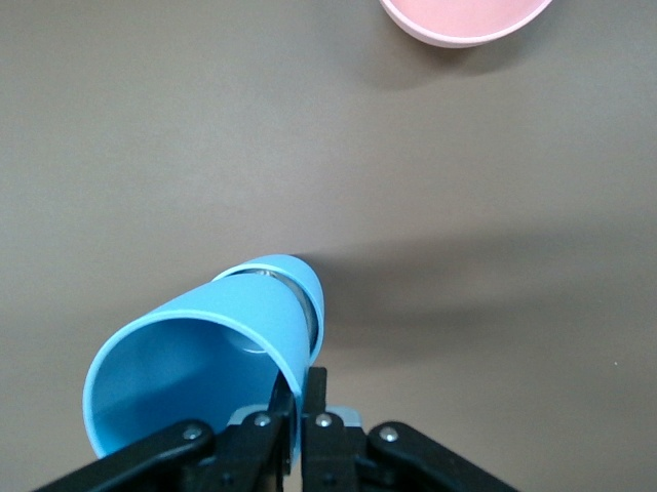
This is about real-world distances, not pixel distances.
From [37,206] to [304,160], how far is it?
237mm

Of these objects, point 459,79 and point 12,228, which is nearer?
point 459,79

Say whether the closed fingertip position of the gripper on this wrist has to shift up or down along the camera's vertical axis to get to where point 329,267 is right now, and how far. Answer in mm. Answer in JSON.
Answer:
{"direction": "up", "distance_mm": 43}

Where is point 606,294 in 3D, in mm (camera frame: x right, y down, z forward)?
(230, 39, 329)

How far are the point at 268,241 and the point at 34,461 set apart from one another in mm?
316

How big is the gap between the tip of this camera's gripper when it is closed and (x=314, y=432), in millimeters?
53

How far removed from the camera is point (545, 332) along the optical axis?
1.104ft

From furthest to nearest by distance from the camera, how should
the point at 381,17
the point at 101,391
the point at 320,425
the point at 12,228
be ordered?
the point at 12,228, the point at 381,17, the point at 101,391, the point at 320,425

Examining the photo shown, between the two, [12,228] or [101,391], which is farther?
[12,228]

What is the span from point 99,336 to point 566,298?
410mm

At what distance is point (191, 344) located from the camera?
0.208 metres

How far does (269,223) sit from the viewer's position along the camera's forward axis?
0.335 metres

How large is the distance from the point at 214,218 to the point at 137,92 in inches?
4.74

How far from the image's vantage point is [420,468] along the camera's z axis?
9.5 cm

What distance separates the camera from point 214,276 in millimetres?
343

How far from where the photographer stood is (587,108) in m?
0.309

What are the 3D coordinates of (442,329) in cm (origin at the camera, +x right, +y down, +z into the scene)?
(9.6, 7.0, 34.1)

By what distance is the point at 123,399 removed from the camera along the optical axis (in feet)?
0.509

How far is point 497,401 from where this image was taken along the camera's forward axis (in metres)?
0.348

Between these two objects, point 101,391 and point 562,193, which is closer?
point 101,391

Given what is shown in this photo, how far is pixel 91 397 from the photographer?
0.460 feet

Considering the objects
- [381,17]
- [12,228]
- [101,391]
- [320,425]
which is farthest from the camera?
[12,228]

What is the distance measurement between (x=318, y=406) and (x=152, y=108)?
0.968 ft

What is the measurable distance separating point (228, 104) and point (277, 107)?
0.041m

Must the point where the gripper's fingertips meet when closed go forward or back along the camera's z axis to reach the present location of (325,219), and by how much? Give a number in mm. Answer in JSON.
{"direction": "forward", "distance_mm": 168}

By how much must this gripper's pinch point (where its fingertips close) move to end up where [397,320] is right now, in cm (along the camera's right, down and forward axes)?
(6.8, 0.3, 17.8)

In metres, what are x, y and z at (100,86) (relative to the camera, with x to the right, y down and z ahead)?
(-0.191, -0.133, 0.325)
